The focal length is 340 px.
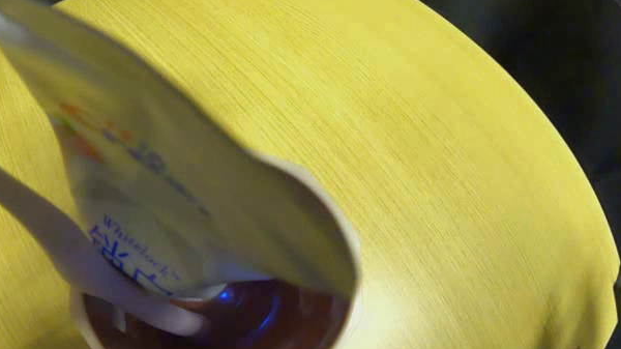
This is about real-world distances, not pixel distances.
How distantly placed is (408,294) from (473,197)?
106mm

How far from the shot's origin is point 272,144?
0.216m

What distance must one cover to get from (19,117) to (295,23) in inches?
10.21

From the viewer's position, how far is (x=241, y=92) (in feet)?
0.757

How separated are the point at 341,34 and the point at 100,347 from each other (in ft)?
1.068

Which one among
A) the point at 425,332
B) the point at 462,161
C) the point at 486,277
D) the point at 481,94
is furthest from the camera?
the point at 481,94

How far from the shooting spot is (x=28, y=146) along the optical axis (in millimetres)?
166

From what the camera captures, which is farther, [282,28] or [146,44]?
[282,28]

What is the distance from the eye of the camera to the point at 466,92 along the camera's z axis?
1.001ft

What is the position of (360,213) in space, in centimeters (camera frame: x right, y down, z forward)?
(3.3, 2.8, 21.0)

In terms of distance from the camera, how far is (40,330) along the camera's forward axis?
0.119 metres

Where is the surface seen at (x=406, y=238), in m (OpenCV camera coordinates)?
(0.066, 0.046, 0.212)

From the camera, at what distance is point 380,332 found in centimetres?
17.9

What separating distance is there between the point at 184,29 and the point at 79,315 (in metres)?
0.275

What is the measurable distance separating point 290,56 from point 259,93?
59 millimetres

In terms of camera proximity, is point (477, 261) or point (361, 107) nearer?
point (477, 261)

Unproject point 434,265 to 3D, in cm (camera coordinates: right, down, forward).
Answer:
(8.8, 6.6, 20.9)

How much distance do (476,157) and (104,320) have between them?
289mm

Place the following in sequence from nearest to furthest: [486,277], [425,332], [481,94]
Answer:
[425,332] < [486,277] < [481,94]

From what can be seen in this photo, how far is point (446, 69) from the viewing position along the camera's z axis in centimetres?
31.5

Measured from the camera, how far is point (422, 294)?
0.198m

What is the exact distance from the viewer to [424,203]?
0.229m

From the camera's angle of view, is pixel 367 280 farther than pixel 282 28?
No
